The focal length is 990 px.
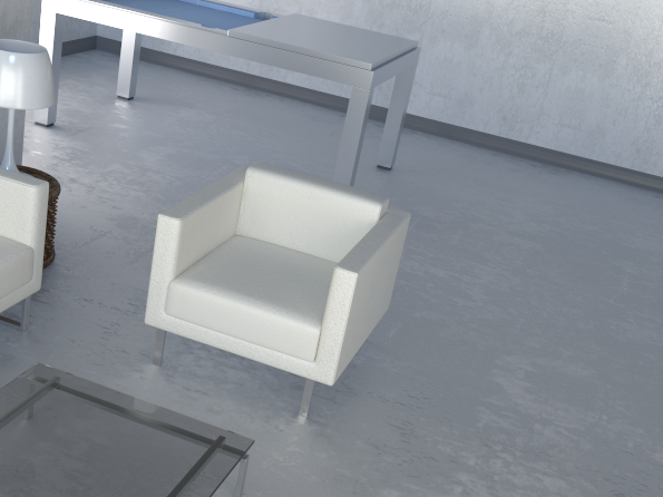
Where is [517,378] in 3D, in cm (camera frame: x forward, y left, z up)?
(417, -77, -54)

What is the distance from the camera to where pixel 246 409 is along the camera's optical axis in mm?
3499

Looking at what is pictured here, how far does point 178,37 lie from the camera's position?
572 centimetres

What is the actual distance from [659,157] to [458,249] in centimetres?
267

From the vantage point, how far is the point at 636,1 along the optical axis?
722 cm

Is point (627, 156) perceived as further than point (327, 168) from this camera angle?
Yes

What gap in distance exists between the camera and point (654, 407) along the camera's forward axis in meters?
4.17

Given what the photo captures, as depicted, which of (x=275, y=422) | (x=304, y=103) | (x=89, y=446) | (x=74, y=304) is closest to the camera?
(x=89, y=446)

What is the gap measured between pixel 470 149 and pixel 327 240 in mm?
3962

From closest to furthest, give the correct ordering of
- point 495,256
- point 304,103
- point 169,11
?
point 495,256 < point 169,11 < point 304,103

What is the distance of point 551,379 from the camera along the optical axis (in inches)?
166

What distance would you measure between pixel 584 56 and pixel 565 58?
0.44 ft

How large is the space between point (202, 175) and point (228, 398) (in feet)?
8.38

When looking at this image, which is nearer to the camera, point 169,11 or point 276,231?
point 276,231

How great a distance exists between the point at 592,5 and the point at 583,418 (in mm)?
4220

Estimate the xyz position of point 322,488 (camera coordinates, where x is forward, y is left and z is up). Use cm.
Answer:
(314, 3, -77)

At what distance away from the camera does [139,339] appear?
3827 mm

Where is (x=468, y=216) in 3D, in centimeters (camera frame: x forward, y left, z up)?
(610, -83, 19)

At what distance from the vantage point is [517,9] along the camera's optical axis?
24.5 ft

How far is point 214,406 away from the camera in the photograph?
11.4 ft

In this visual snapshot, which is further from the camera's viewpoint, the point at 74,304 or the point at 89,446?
the point at 74,304

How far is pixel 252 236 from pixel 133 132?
106 inches

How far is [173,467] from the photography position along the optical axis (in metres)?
2.76
